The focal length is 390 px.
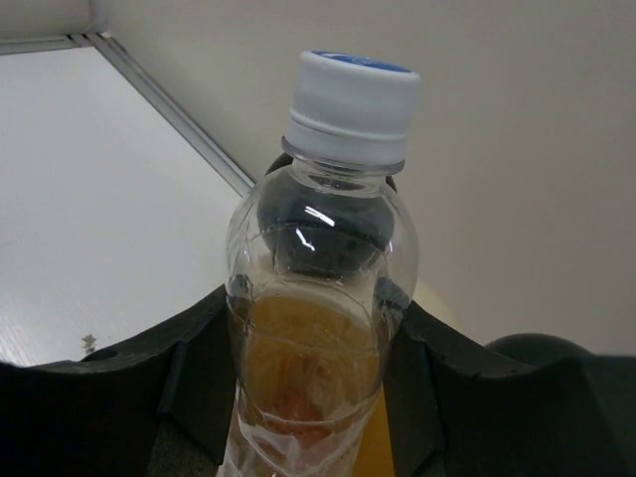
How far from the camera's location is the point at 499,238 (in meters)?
0.450

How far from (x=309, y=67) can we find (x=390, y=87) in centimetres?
2.1

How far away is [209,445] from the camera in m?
0.101

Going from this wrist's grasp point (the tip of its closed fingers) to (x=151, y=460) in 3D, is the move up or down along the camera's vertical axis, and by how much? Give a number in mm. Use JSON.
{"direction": "down", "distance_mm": 23}

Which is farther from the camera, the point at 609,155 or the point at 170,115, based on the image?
the point at 170,115

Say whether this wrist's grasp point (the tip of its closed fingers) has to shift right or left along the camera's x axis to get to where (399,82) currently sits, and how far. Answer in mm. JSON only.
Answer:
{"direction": "right", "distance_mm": 24}

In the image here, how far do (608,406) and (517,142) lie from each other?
1.365 feet

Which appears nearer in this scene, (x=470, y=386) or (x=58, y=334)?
(x=470, y=386)

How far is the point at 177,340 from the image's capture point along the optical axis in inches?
3.33

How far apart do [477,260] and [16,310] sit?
1.770ft

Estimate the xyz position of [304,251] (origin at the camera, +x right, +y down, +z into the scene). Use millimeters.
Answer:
(-7, 5, 116)

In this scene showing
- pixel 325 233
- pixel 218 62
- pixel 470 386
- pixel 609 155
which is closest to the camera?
pixel 470 386

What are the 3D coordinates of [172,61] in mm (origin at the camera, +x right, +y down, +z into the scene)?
(-285, -322, 713)

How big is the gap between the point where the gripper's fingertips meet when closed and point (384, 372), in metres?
0.042

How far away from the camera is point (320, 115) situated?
10.1 cm

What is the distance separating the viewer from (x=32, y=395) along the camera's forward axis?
0.146ft

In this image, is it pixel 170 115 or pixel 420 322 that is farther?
pixel 170 115

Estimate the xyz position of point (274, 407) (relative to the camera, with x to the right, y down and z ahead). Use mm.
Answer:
(-16, 54, 123)

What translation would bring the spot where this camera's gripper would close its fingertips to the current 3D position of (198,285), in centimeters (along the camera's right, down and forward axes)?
(-17.2, 5.0, 38.8)

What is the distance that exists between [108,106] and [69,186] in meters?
0.200

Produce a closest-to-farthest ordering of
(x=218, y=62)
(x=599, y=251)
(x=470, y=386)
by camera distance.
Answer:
(x=470, y=386) < (x=599, y=251) < (x=218, y=62)

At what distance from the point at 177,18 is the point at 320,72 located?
69.4 cm

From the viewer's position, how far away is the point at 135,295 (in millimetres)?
495

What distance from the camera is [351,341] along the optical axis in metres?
0.117

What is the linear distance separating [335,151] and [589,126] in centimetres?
35.1

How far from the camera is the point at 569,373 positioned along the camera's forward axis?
3.7 cm

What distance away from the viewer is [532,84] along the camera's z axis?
1.201 feet
